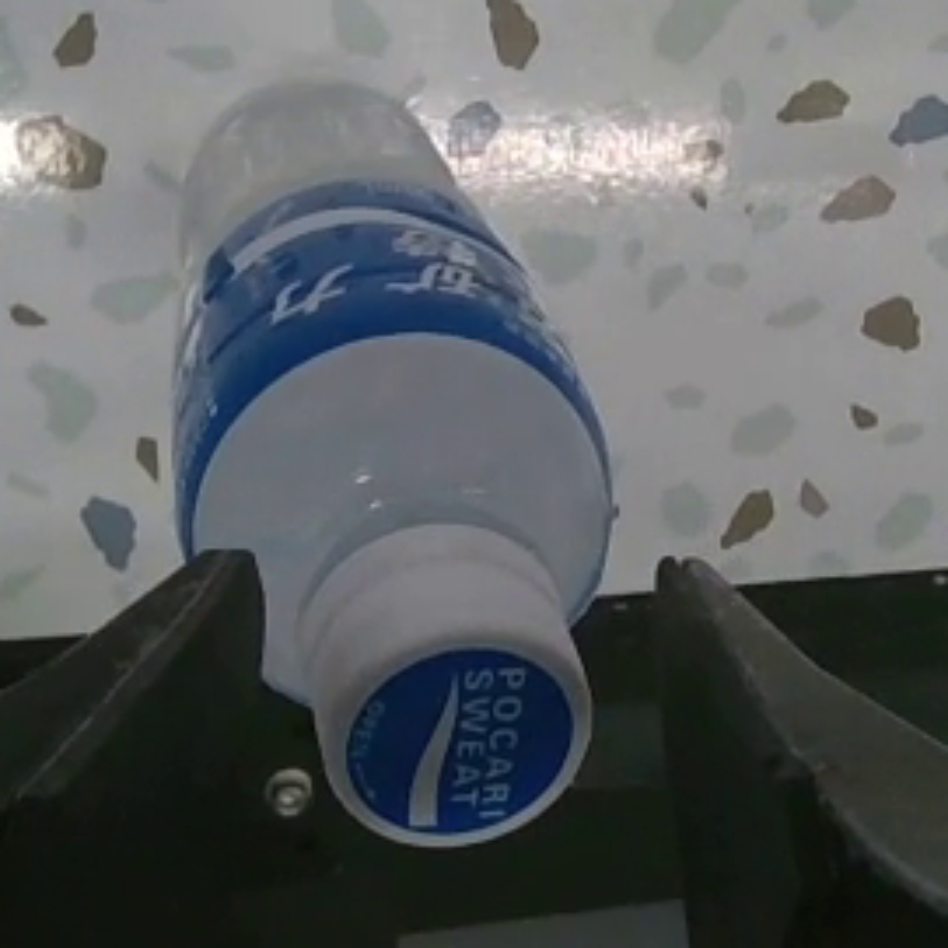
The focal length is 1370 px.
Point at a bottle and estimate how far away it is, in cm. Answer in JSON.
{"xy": [386, 428], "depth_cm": 17.0}
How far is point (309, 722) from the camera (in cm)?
38.3
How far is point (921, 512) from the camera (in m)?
0.407
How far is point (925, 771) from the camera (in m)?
0.086
